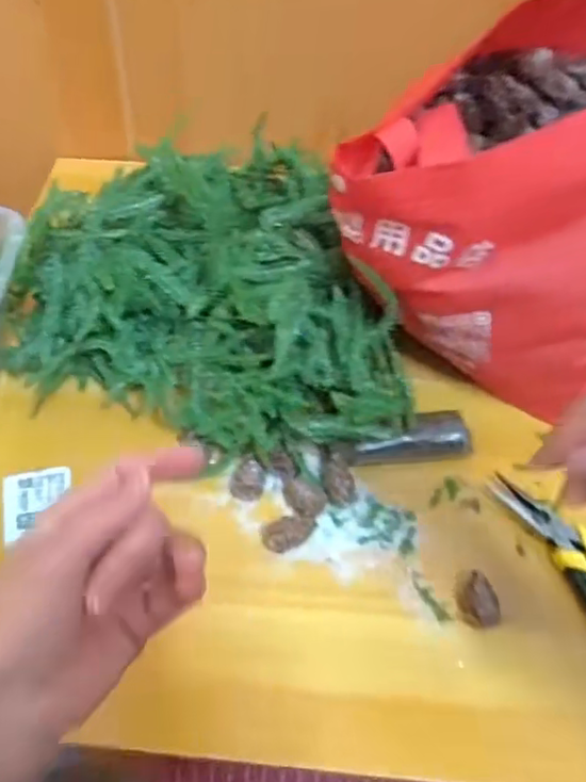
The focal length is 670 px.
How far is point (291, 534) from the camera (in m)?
0.46
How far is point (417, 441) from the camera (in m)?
0.49
